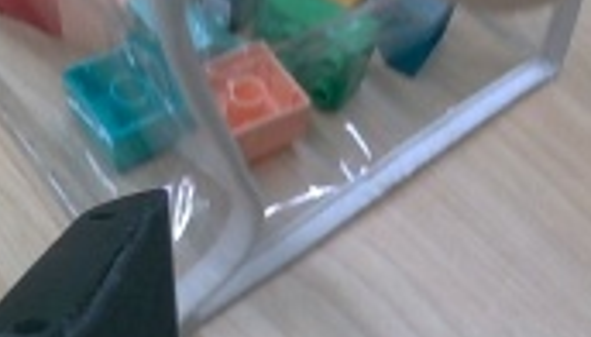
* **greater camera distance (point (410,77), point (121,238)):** Point (410,77).
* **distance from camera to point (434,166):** 27.6 centimetres.
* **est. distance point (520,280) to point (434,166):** 5.2 centimetres.
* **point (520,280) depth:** 25.5 centimetres.
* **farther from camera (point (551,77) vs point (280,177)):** Point (551,77).
